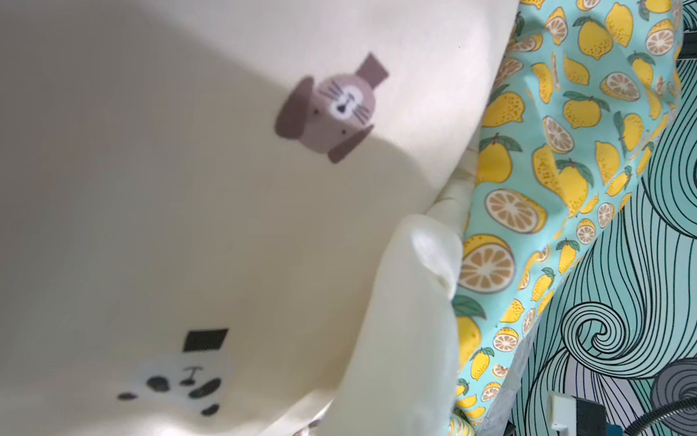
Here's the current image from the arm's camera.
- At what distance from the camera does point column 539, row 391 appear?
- 65.1 cm
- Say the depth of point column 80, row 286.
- 7.4 cm
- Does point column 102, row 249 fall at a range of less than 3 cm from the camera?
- No
